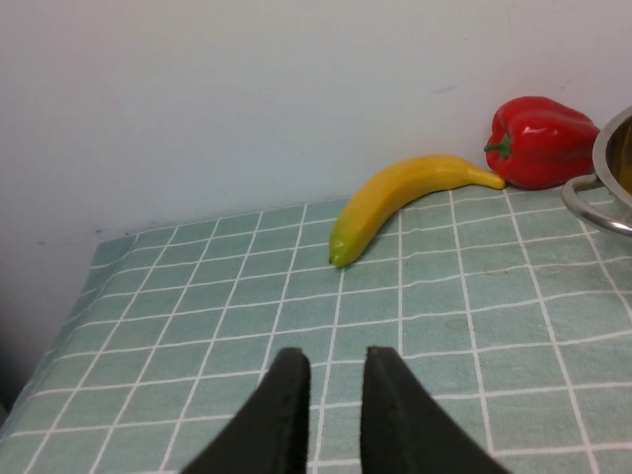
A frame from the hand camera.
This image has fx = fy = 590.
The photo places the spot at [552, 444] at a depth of 28.6 centimeters.
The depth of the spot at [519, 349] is 34.4 centimeters.
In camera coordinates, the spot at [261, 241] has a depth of 53.9 centimeters.
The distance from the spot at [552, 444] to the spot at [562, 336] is 7.8 centimeters.
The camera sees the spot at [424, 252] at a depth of 45.4 centimeters.
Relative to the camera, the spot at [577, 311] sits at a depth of 35.8 centimeters.
